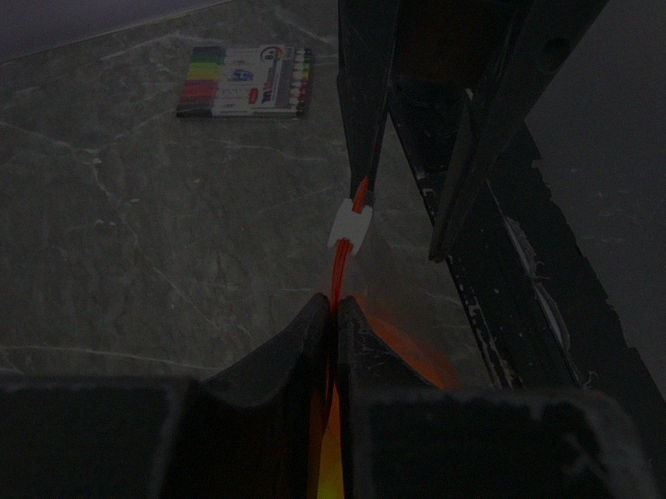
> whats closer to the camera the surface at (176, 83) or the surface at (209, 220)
The surface at (209, 220)
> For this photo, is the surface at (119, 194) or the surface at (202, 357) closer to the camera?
The surface at (202, 357)
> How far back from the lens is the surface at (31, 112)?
21.2 inches
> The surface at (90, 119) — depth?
20.6 inches
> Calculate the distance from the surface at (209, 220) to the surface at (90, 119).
8.4 inches
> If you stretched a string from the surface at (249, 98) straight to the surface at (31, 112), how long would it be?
10.6 inches
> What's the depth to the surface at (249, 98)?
19.2 inches
